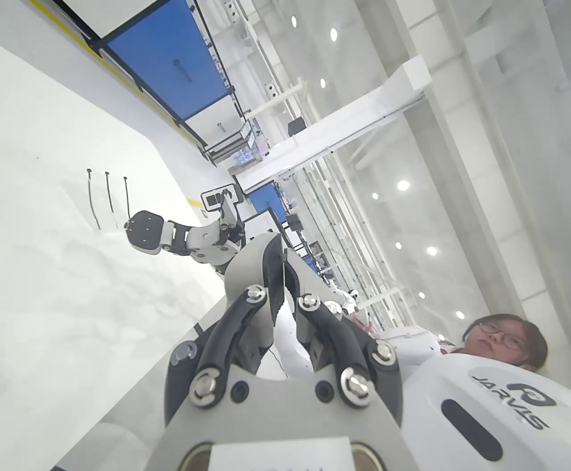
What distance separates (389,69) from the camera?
287.4 centimetres

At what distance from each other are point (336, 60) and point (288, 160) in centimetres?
185.2

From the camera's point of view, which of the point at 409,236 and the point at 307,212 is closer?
the point at 409,236

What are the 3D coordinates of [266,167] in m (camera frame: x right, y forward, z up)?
(-0.221, 3.279, 1.195)

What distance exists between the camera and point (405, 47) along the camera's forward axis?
2.619 metres

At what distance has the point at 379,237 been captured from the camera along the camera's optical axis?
4503 millimetres

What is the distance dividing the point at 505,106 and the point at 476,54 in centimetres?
68.8

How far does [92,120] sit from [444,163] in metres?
3.836

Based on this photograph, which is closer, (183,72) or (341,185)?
(183,72)

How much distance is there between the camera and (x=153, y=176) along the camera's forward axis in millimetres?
535

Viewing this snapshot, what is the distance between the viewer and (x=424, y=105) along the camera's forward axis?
2.783 m

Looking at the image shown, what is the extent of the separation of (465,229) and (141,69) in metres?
4.362

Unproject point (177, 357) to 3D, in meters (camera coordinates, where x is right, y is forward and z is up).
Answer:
(-0.036, 0.070, -0.042)

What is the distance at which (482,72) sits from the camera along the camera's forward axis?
2.318m

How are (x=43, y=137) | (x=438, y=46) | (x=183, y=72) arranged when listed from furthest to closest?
(x=438, y=46)
(x=183, y=72)
(x=43, y=137)

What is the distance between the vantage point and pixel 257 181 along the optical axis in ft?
10.891

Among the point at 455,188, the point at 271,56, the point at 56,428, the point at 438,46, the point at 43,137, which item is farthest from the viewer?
the point at 271,56

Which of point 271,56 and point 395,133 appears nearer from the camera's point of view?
point 395,133

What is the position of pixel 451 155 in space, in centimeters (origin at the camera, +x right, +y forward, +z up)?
(232.3, 268.6, 113.3)

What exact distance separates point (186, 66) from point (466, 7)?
3131 millimetres

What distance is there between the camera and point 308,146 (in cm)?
310.1

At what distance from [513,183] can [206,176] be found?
378.2 cm

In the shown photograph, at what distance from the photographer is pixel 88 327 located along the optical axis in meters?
0.253
